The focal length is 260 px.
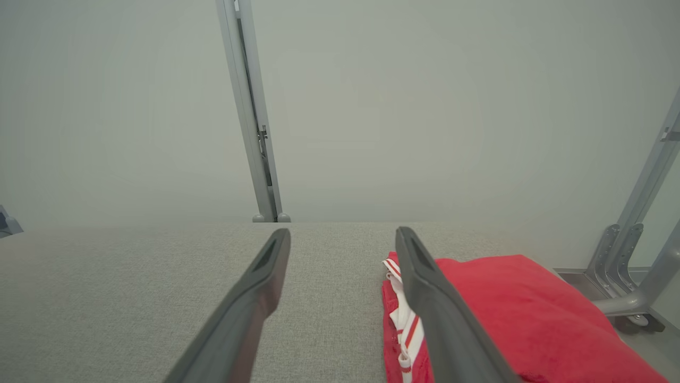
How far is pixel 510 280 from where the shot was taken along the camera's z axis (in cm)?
25.3

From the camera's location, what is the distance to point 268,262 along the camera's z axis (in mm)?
87

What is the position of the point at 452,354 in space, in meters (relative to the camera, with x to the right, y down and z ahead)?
(0.027, 0.034, 0.062)

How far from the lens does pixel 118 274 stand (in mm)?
363

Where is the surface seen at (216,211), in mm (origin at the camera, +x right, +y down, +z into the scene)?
(-381, 0, 811)

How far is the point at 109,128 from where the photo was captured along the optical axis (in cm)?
71.8

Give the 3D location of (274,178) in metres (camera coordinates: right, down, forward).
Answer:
(-0.189, -0.097, 0.760)

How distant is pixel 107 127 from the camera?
0.718 m

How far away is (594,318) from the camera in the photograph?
227 millimetres

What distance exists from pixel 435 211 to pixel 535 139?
295mm

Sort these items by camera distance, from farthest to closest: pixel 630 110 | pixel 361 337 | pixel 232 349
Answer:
pixel 630 110, pixel 361 337, pixel 232 349

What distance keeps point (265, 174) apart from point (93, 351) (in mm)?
574

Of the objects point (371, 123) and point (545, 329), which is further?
point (371, 123)

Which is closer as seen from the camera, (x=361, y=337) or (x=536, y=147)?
(x=361, y=337)

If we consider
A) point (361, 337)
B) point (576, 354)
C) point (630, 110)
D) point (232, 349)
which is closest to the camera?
point (232, 349)

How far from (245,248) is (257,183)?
391 millimetres

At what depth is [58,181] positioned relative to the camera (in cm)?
81.0

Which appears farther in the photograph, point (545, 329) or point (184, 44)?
point (184, 44)

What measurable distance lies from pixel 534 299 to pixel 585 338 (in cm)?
4.4

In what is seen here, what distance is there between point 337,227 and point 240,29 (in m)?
0.528

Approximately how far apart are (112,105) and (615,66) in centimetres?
122.1

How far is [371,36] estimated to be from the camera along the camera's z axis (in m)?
0.579

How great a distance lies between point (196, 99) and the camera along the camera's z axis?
0.667 m
